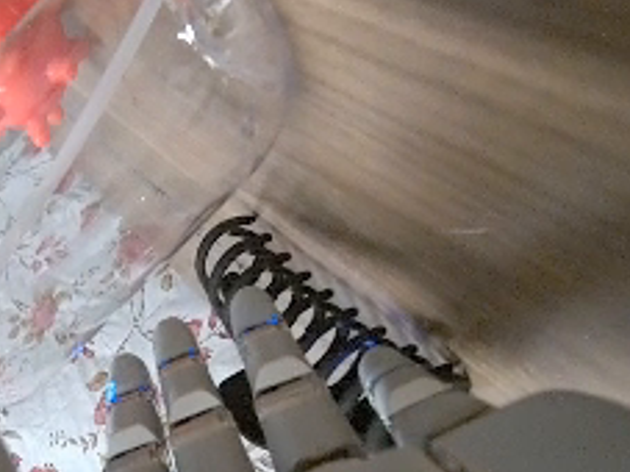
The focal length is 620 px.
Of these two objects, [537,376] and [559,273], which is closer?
[559,273]

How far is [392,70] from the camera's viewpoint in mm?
131

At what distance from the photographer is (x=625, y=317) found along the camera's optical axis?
13.3 cm

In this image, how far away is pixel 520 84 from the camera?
4.38 inches

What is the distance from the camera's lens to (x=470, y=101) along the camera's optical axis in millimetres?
122

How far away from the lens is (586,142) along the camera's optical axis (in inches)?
4.32

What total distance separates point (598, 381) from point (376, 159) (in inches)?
2.51

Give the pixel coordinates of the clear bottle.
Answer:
[112, 101]

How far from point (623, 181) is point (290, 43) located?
70 mm

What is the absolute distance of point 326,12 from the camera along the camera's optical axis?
13.4 cm

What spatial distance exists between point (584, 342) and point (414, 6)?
2.89 inches

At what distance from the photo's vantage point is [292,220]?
237 millimetres

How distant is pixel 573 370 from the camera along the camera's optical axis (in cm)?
16.2

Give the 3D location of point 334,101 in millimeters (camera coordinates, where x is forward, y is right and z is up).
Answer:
(155, 2, 27)

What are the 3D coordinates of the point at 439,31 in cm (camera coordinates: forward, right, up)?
(11.5, 1.7, 2.8)
